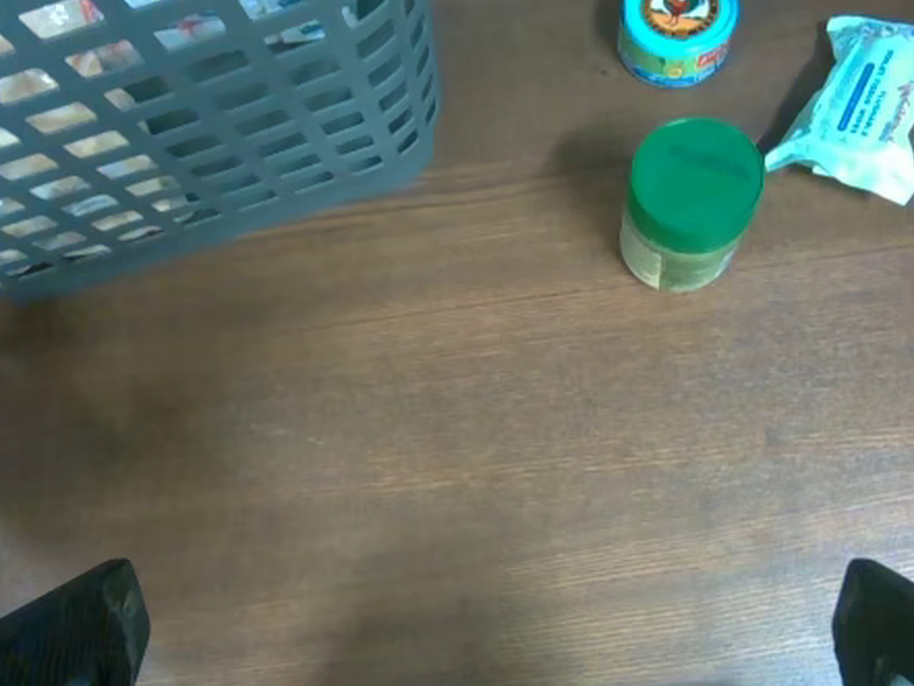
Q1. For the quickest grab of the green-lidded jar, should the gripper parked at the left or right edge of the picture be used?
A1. Right.

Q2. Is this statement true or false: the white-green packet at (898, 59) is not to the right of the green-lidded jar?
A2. False.

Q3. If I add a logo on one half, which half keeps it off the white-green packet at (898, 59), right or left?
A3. Left.

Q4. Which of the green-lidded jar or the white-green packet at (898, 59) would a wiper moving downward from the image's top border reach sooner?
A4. The white-green packet.

